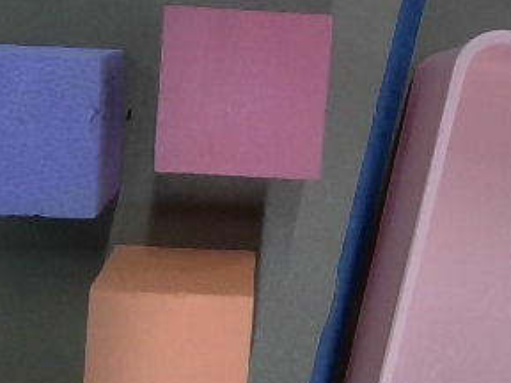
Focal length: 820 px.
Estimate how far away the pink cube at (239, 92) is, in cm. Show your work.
Real size ≈ 5.8 cm
Edges: (161, 88), (325, 98)
Size in the image = √((325 - 161)² + (98 - 88)²) = 164 px
Distance from the camera = focal length · real size / size in the image = 820 · 5.8 / 164 = 29.0 cm
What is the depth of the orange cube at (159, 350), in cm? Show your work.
Real size ≈ 5.8 cm
Edges: (87, 347), (248, 355)
Size in the image = √((248 - 87)² + (355 - 347)²) = 161 px
Distance from the camera = focal length · real size / size in the image = 820 · 5.8 / 161 = 29.5 cm
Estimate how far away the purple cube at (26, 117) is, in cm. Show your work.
Real size ≈ 5.9 cm
Edges: (24, 216), (29, 47)
Size in the image = √((29 - 24)² + (216 - 47)²) = 169 px
Distance from the camera = focal length · real size / size in the image = 820 · 5.9 / 169 = 28.6 cm
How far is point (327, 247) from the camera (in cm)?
35.8
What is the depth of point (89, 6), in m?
0.34
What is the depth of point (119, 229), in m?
0.35
